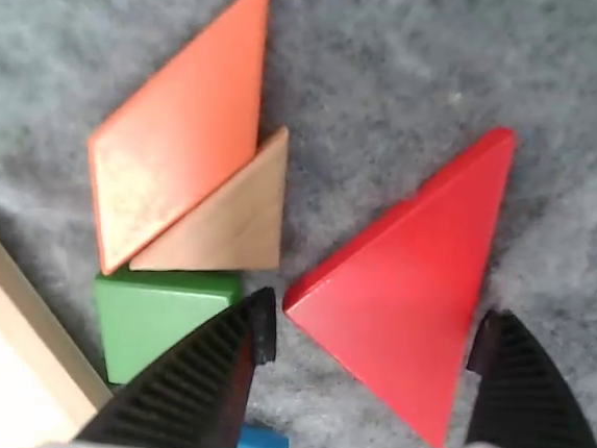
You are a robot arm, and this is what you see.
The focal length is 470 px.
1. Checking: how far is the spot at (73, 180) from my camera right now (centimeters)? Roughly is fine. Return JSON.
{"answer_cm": 11}
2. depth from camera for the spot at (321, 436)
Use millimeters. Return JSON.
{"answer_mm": 152}
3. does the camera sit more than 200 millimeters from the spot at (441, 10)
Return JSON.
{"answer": false}
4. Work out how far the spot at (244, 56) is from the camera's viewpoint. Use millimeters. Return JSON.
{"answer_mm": 89}
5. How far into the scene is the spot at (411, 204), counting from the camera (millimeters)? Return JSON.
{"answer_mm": 107}
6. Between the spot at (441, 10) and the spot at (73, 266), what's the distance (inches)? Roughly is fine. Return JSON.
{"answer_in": 4}
